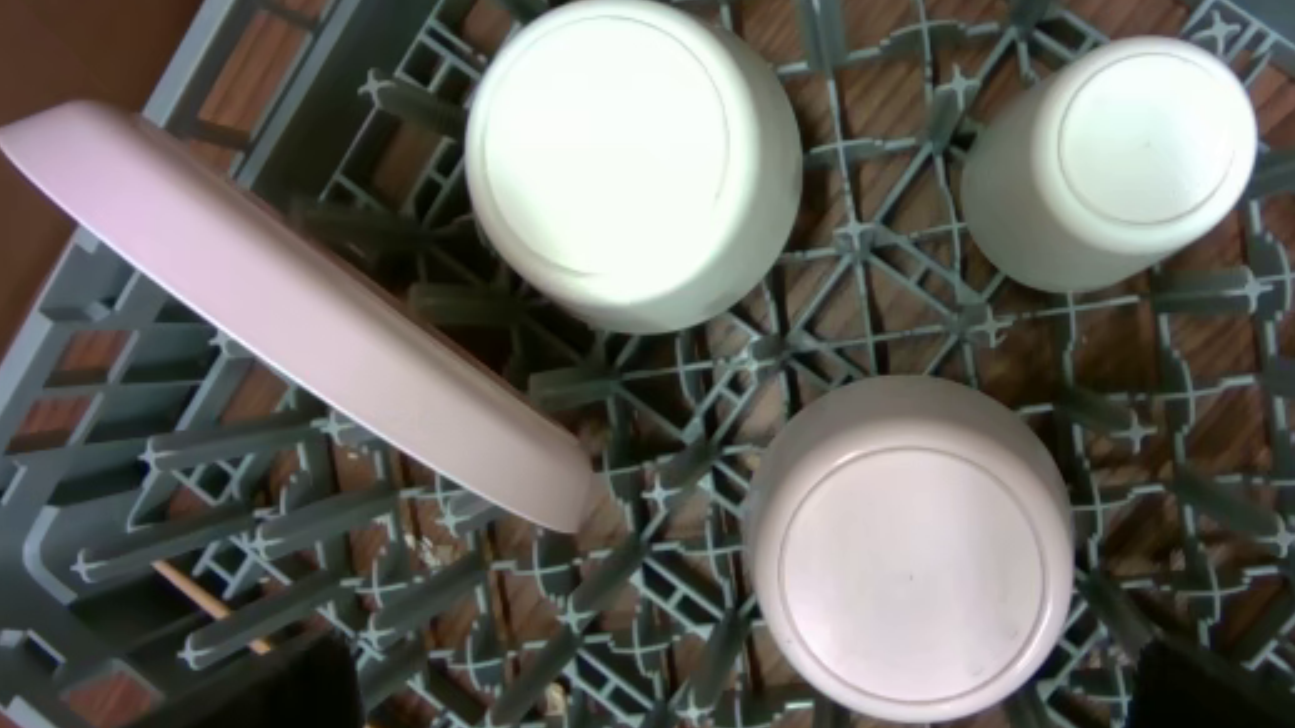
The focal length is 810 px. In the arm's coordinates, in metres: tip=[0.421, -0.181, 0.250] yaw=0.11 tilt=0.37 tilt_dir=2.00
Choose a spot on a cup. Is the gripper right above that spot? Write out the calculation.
Cup: at (1113, 158)
Spot straight below the gripper: (809, 447)
Error right in the image ≈ 0.081 m
Error up in the image ≈ 0.084 m
Image right, in the arm's axes = (cos(yaw), sin(yaw)) = (cos(0.11), sin(0.11)) = (0.994, 0.110)
Image up, in the arm's axes = (-sin(yaw), cos(yaw)) = (-0.110, 0.994)
Move = error right × image right + error up × image up = 0.081 × (0.994, 0.110) + 0.084 × (-0.110, 0.994) = (0.071, 0.092) m
Goal = tip + move = (0.421, -0.181) + (0.071, 0.092) = (0.492, -0.089) m
Distance to move = √(0.071² + 0.092²) = 0.116 m
Lined up (within 0.02 m)? 0.116 ≥ 0.02, so no
